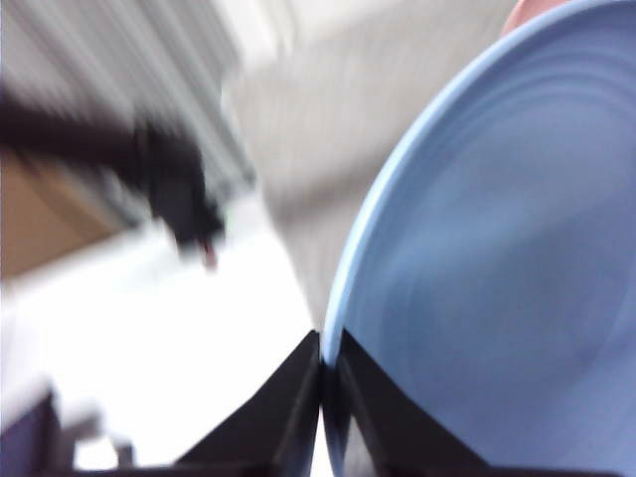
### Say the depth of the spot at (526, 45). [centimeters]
12.1 cm

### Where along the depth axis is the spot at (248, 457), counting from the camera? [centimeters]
6.8 cm

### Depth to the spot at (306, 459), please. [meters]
0.095 m

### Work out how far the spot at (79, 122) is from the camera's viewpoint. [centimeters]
39.5 cm

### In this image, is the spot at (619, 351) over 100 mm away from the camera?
yes

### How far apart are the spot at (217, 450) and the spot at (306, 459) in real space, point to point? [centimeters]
3.2 cm

